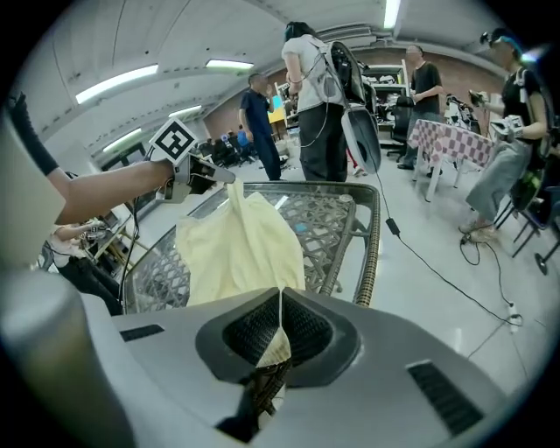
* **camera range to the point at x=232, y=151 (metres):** 4.23
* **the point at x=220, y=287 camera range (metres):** 0.19
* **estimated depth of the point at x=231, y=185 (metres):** 0.30
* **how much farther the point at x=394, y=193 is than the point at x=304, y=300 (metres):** 1.14
